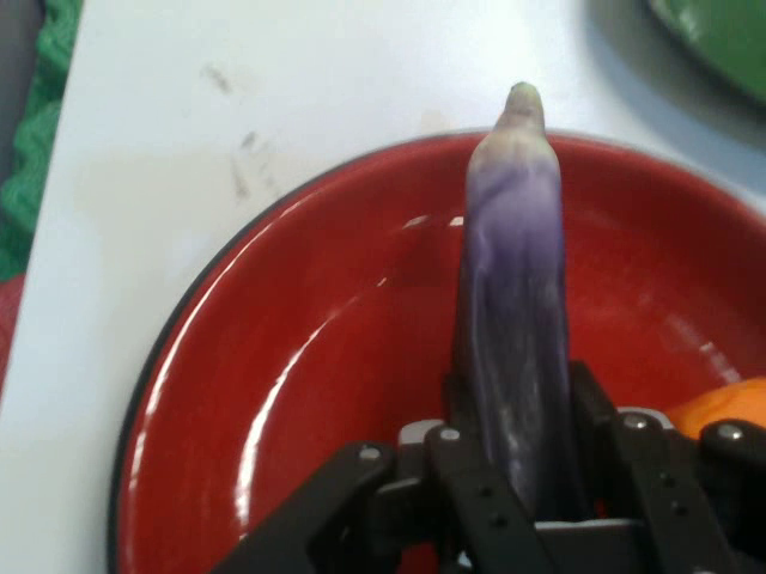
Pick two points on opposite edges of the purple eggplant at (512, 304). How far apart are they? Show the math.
Actual size ~ 2.5 cm
Opposite edges: (458, 309), (564, 300)
Size in the image = sqrt((564 - 458)**2 + (309 - 300)**2) = 106 px
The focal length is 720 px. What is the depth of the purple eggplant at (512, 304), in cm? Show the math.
Distance from the camera = focal length * actual size / size in the image = 720 * 2.5 / 106 = 17.0 cm
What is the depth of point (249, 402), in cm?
24.1
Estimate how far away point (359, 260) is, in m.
0.265
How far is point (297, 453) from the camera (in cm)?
23.9
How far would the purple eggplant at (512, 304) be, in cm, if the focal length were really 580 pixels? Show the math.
Distance from the camera = focal length * actual size / size in the image = 580 * 2.5 / 106 = 13.7 cm
